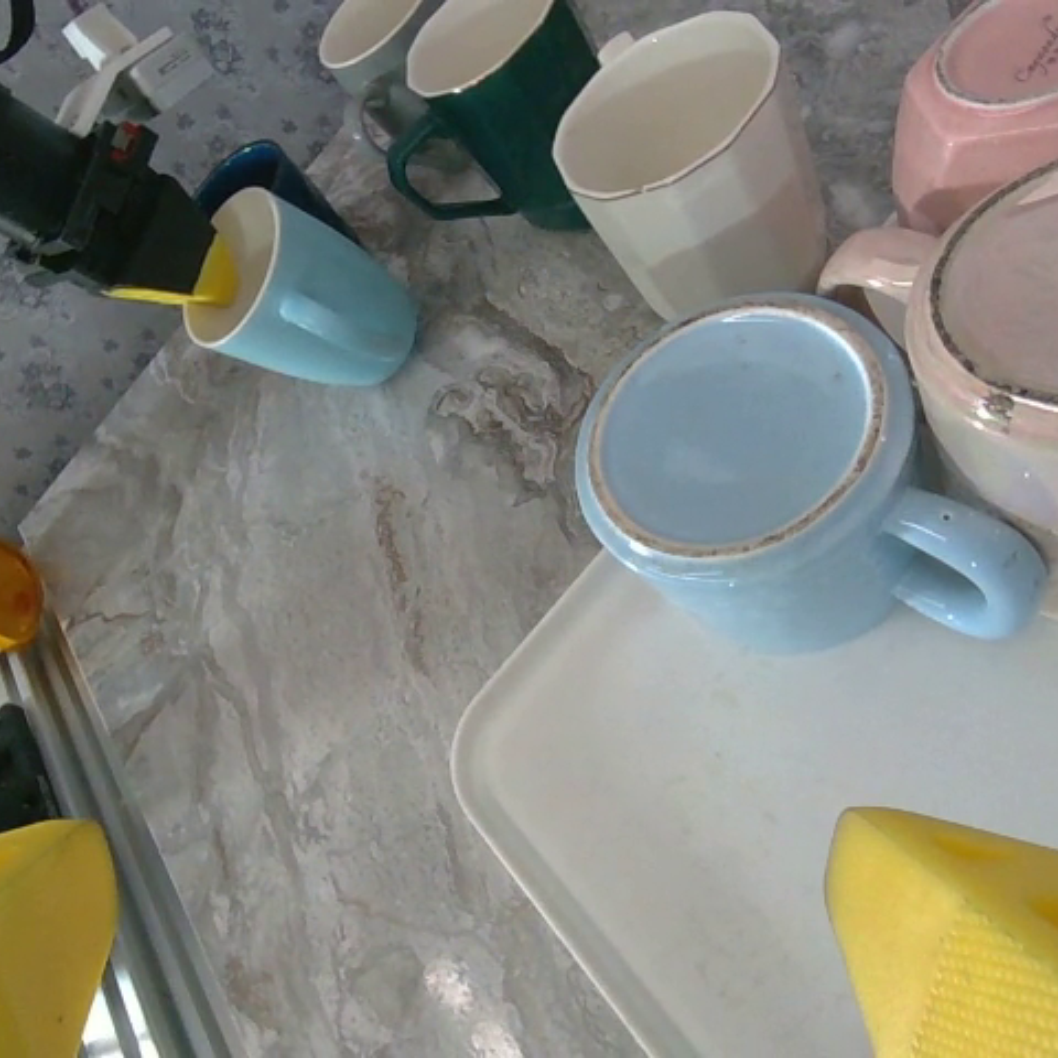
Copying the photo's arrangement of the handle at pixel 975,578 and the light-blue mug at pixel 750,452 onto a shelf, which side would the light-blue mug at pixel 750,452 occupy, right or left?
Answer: left
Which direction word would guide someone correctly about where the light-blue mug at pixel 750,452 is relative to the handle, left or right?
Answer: left
